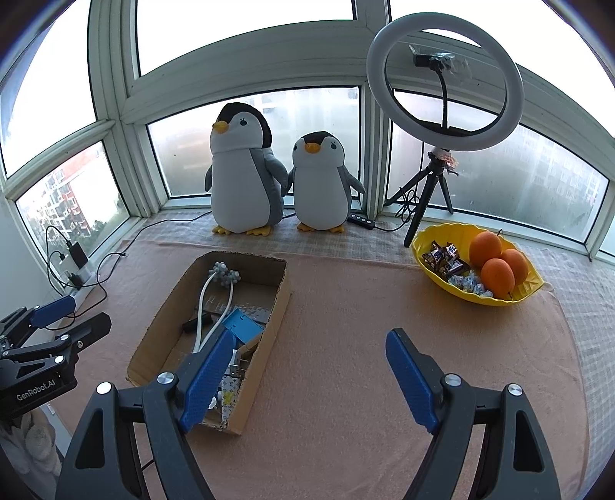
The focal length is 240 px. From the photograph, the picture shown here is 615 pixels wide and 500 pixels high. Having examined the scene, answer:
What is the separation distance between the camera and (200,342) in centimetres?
32.4

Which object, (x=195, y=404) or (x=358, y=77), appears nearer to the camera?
(x=195, y=404)

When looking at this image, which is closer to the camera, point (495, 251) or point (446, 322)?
point (446, 322)

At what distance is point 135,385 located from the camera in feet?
0.715

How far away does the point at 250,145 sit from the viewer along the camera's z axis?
42.4 cm

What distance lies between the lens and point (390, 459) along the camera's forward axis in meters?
0.197

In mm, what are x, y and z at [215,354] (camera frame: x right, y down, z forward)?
(-40, 37, 92)

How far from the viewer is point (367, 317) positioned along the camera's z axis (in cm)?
35.2

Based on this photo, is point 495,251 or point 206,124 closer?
point 495,251

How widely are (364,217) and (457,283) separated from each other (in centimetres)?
28.1

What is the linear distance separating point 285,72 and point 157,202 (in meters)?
0.588

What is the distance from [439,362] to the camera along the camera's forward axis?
280 millimetres

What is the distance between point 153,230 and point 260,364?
57.1cm

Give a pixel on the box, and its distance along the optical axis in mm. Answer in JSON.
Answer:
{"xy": [161, 338], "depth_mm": 299}

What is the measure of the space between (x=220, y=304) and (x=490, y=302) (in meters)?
0.443

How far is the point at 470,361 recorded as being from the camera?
0.272 meters

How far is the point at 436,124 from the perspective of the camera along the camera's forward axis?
31.6cm

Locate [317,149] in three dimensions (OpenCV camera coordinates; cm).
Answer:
(1.6, -22.1, 40.5)
